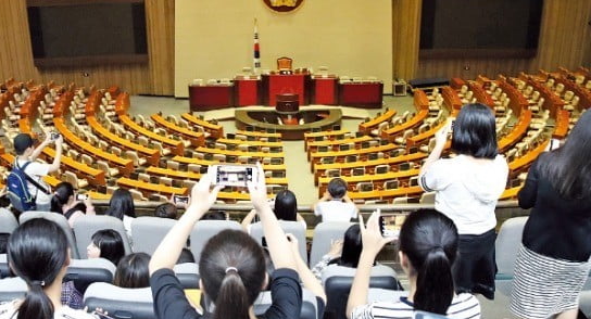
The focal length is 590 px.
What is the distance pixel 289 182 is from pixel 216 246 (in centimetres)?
1046

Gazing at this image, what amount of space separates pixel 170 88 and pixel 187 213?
61.0 ft

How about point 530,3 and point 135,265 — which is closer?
point 135,265

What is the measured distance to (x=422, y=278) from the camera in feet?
6.39

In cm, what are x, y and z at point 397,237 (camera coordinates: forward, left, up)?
(237, -40, -31)

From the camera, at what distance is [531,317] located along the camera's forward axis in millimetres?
2725

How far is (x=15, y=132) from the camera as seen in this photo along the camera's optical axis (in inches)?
523

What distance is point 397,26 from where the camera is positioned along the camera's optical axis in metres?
19.8

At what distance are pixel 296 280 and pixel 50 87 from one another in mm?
18360

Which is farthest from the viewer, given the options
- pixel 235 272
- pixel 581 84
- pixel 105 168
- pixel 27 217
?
pixel 581 84

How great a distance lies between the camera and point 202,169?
38.5 feet

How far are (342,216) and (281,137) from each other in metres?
10.2

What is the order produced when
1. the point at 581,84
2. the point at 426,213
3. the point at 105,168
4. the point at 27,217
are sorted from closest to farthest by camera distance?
the point at 426,213
the point at 27,217
the point at 105,168
the point at 581,84

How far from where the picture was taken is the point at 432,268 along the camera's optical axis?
1931mm

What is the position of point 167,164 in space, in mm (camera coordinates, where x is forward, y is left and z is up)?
(12116, 2595, -99)

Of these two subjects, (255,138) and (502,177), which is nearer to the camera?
(502,177)

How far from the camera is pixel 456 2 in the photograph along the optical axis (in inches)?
742

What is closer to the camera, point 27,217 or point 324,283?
point 324,283

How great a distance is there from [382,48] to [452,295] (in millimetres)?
18180

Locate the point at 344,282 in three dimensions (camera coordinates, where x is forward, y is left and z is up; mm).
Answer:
(2847, -237, -590)

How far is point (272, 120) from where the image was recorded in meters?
16.8

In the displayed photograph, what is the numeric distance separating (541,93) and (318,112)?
20.6ft

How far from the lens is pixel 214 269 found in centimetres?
179
